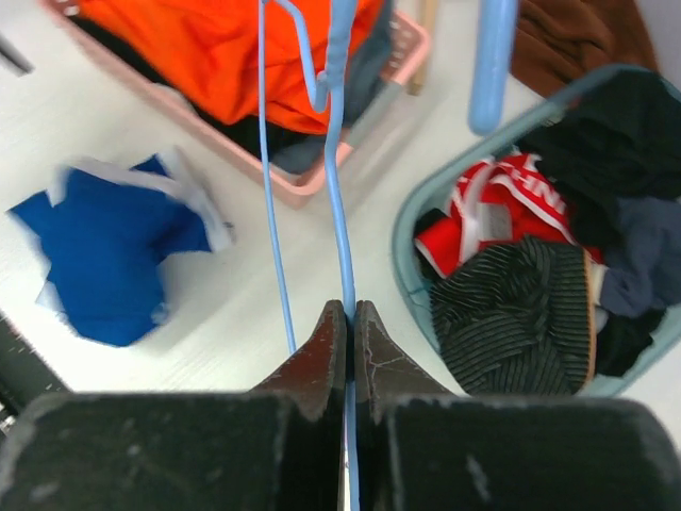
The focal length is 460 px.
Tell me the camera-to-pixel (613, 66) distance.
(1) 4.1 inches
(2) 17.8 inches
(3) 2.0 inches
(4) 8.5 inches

2

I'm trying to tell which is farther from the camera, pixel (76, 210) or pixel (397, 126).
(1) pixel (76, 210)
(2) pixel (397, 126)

2

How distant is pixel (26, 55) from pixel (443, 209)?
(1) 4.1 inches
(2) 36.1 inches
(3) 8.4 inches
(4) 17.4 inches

4

